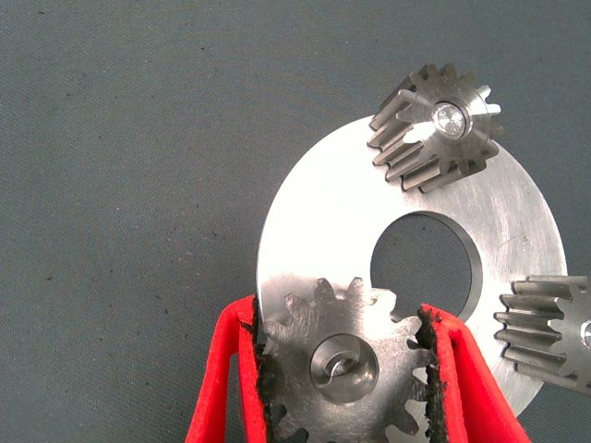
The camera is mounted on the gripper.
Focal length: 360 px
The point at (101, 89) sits fourteen centimetres from the camera.
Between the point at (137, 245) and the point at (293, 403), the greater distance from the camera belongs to the point at (137, 245).
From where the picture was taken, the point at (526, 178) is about seventeen centimetres away.
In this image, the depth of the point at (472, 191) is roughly sixteen centimetres.
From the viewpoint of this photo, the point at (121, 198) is thirteen centimetres away.
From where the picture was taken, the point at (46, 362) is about twelve centimetres away.
